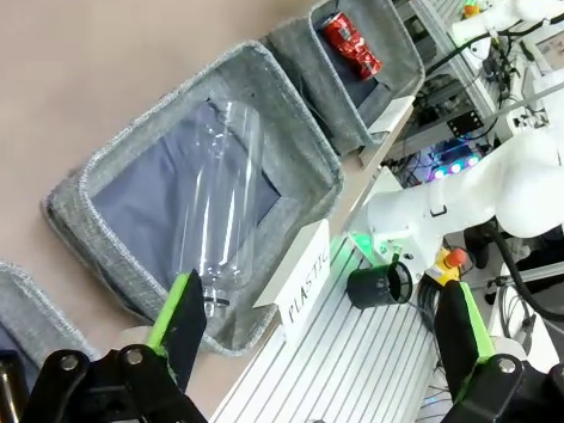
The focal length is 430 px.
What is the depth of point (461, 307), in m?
0.12
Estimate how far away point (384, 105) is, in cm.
78.6
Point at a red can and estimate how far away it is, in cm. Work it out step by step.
Position in the image: (338, 29)
Edges: (328, 18), (374, 75)
Apparent size = √((374 - 328)² + (75 - 18)²) = 73 px
Real size ≈ 13.2 cm
Distance = focal length × real size / apparent size = 430 × 13.2 / 73 = 77.8 cm
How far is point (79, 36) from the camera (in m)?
0.45
